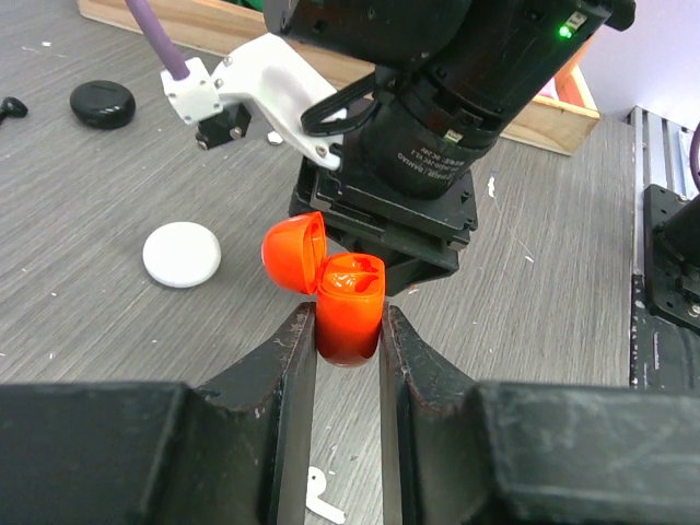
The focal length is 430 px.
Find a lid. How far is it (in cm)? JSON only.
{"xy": [295, 251], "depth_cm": 12.3}
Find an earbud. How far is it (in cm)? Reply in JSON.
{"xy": [13, 108], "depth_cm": 33.8}
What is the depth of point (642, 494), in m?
0.03
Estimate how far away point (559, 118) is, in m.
0.47
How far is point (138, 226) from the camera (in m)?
0.31
